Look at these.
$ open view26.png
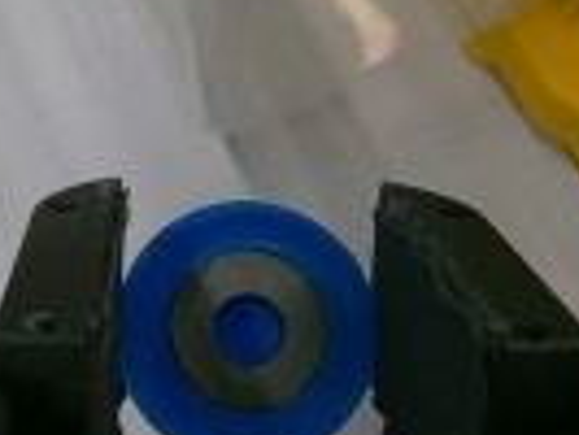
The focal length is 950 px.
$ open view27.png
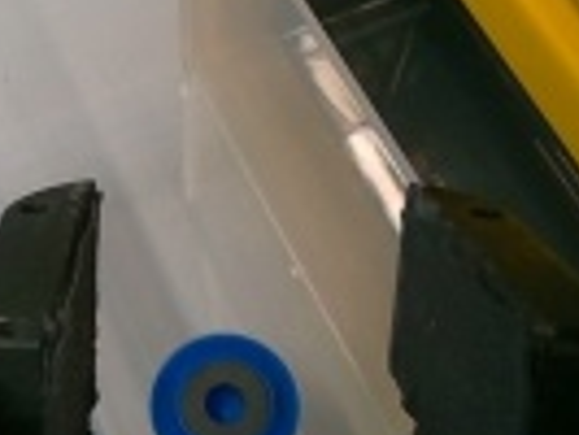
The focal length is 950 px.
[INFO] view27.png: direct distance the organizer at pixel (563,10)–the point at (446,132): 12 centimeters.
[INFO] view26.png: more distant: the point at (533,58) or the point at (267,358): The point at (533,58).
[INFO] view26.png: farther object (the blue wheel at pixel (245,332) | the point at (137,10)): The point at (137,10).
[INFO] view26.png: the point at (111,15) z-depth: 23 centimeters.
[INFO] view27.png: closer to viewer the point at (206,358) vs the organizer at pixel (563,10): The organizer at pixel (563,10).
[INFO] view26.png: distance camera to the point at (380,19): 18 centimeters.
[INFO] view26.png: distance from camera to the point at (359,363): 9 centimeters.
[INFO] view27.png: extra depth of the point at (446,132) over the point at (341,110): 10 centimeters.
